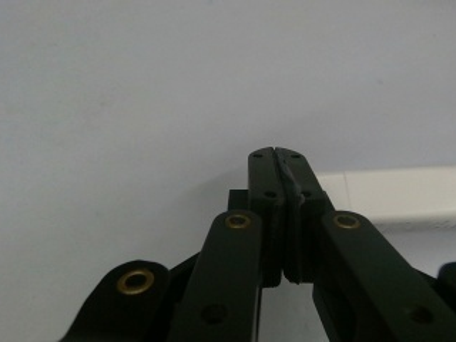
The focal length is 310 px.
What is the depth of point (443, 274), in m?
0.06
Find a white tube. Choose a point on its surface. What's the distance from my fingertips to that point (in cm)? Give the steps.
Where the fingertips would meet: at (278, 191), depth ~ 11.4 cm
White tube: at (442, 195), depth ~ 10.3 cm
Forward = object depth - fingertip depth = 10.3 - 11.4 = -1.1 cm
Right of the fingertips ~ 5.4 cm
Down from the fingertips ~ 0.1 cm
Straight-line distance = sqrt(forward**2 + right**2 + down**2) = sqrt((-1.1)**2 + 5.4**2 + 0.1**2) = 5.5 cm
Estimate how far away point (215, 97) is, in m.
0.15
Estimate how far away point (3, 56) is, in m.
0.17
